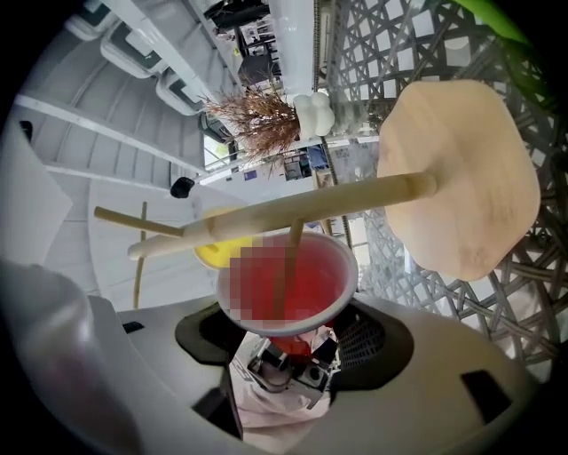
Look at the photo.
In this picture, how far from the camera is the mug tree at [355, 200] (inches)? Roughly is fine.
3in
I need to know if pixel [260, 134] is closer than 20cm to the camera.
No
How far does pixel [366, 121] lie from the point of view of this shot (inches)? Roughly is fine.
6in
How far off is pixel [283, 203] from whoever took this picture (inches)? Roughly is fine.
3in
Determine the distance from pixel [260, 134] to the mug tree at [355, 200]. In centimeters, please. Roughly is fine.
27cm
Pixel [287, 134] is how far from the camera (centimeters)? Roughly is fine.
27cm
